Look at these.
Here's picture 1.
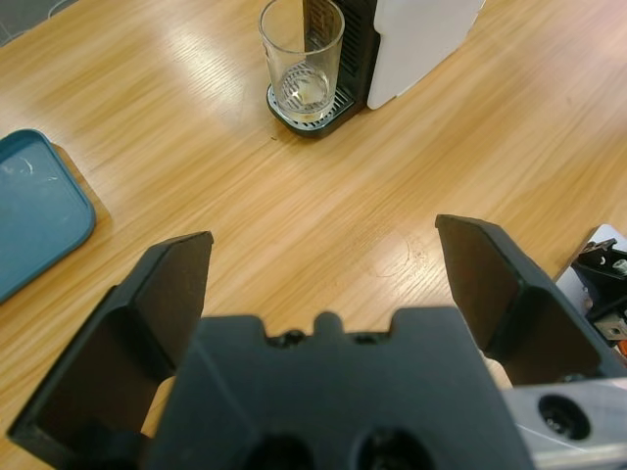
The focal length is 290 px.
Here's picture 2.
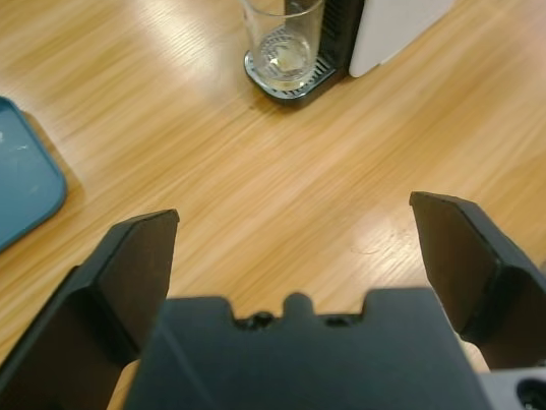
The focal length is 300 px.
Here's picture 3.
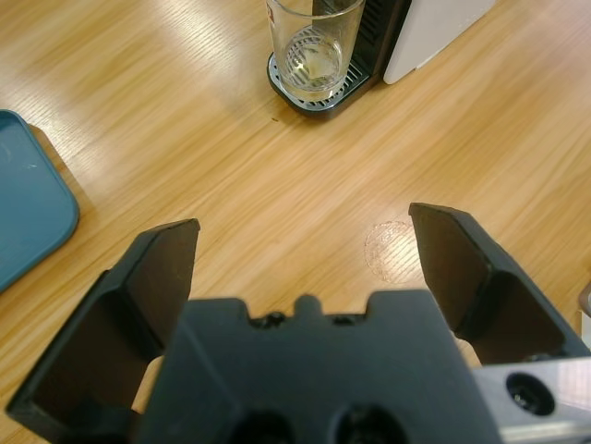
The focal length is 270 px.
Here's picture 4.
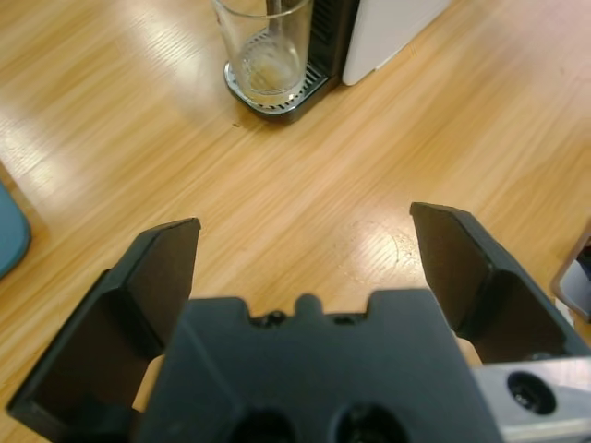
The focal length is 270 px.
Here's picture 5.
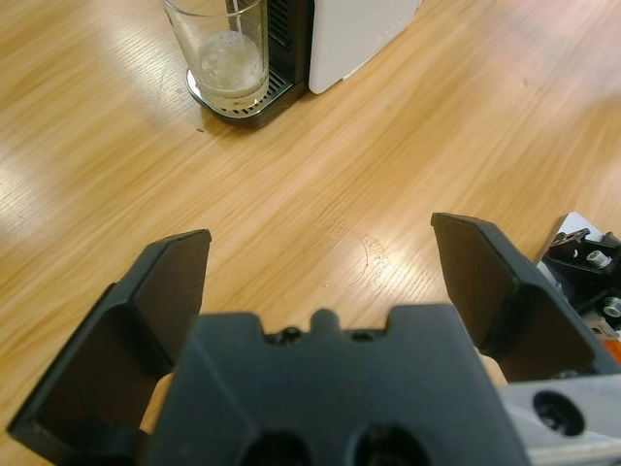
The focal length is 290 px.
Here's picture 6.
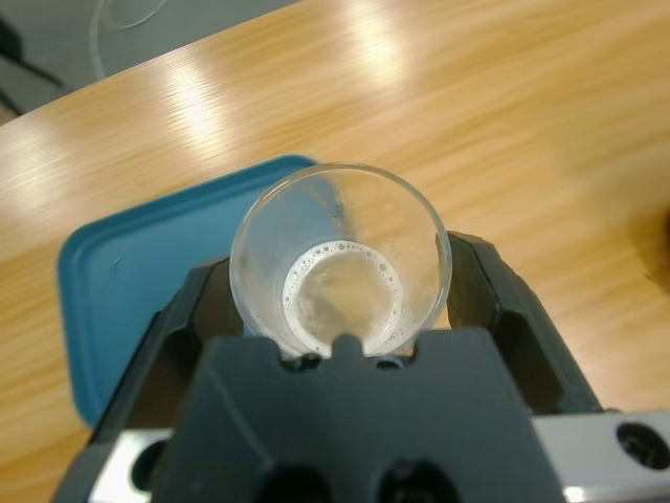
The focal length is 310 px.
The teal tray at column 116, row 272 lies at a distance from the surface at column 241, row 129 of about 6.5 inches.
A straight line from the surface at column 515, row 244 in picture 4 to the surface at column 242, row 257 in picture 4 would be 10.2 inches long.
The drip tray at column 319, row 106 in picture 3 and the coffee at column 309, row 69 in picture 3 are 1.5 inches apart.
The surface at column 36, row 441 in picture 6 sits 9.4 inches from the camera.
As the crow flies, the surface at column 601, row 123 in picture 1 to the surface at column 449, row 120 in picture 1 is 8.0 inches.
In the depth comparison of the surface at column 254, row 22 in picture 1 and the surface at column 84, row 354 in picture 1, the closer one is the surface at column 84, row 354 in picture 1.
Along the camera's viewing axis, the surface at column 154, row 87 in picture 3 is 11.3 inches out.
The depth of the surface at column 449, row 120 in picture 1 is 14.0 inches.
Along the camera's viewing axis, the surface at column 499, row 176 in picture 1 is 13.2 inches out.
